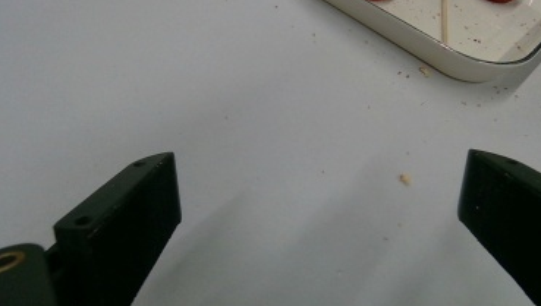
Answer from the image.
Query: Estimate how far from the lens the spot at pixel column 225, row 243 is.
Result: 11.7 centimetres
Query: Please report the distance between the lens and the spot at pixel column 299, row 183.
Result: 13.1 centimetres
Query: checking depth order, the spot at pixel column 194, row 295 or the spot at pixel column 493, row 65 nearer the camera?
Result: the spot at pixel column 194, row 295
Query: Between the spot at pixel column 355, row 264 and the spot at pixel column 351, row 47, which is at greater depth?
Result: the spot at pixel column 351, row 47
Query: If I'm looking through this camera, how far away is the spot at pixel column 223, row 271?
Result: 11.2 centimetres
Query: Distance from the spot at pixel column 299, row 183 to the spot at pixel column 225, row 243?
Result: 3.8 centimetres
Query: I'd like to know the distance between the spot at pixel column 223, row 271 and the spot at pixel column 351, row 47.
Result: 13.6 centimetres
